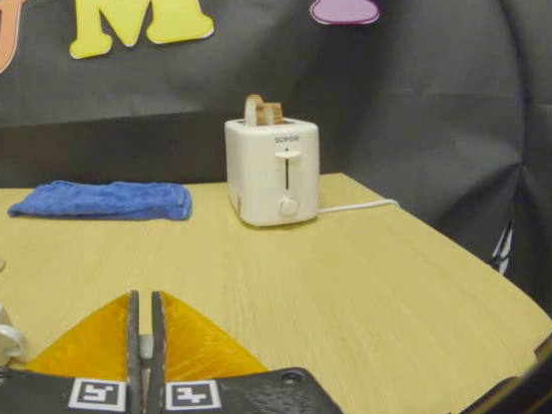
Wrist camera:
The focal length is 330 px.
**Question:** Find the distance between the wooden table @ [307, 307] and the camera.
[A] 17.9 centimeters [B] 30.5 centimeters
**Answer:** B

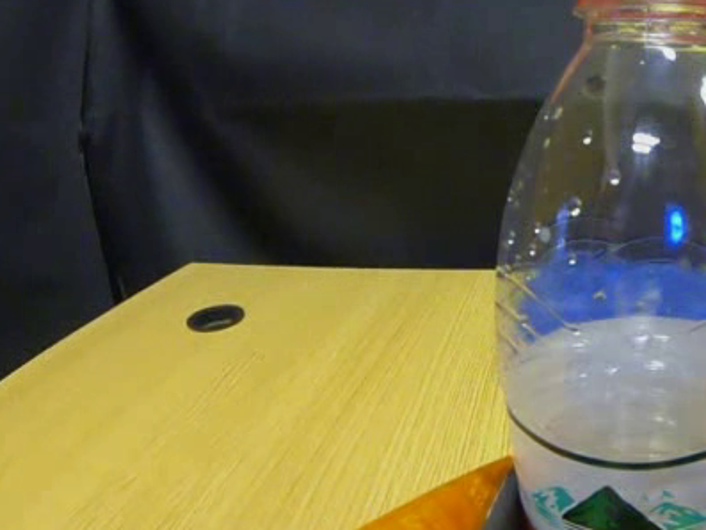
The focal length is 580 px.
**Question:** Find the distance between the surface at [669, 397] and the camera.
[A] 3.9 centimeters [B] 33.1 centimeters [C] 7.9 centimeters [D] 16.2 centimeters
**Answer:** C

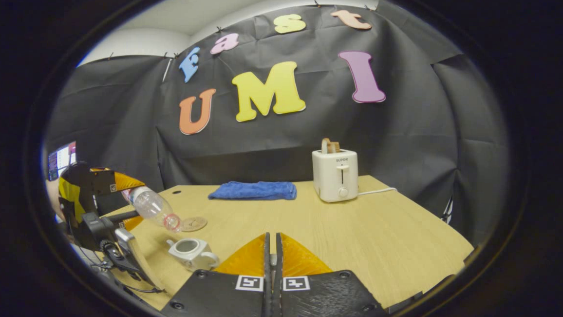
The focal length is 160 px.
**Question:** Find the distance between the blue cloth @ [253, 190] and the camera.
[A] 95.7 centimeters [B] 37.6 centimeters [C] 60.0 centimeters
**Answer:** C

